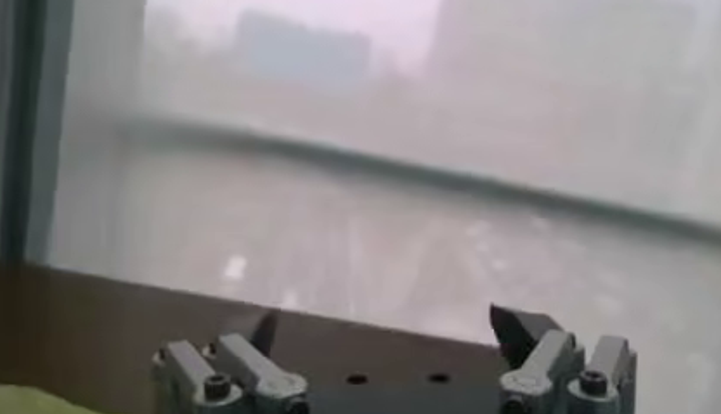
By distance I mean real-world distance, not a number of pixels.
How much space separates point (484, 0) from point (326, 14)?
159 millimetres

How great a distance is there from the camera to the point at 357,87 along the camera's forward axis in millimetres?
588

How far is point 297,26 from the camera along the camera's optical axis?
1.871 feet

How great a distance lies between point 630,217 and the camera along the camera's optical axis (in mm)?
633

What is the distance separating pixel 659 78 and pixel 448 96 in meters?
0.223

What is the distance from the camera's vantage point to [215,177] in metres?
0.612

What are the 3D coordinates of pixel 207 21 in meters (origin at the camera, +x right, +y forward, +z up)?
(-0.155, 0.567, 0.187)

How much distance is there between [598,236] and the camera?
63.8 centimetres

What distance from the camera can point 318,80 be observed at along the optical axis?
0.585 meters

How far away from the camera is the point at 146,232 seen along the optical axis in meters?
0.628

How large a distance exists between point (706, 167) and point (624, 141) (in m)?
0.099

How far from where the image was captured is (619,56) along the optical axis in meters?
0.583

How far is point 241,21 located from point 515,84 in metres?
0.287

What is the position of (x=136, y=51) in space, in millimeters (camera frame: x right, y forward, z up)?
(-229, 575, 159)

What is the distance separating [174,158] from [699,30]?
563mm

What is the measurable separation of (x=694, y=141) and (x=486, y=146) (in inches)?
8.90

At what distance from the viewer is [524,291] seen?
654 mm

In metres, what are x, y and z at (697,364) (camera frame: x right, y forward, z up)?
(0.404, 0.687, -0.189)
